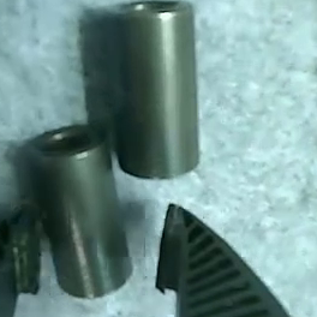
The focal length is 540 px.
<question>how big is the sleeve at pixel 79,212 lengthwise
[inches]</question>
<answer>1.5 inches</answer>
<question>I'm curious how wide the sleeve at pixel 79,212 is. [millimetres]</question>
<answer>17 millimetres</answer>
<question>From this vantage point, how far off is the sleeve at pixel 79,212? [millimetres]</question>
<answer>112 millimetres</answer>
